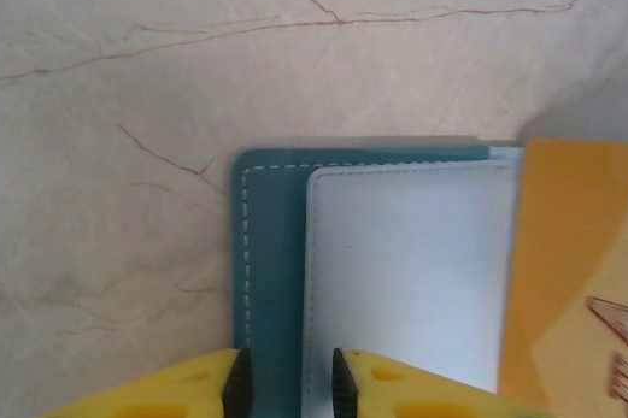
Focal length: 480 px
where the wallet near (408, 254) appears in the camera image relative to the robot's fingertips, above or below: above
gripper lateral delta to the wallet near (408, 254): right 26 mm
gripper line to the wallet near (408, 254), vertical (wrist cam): up 15 mm
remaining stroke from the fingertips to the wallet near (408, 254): 20 mm
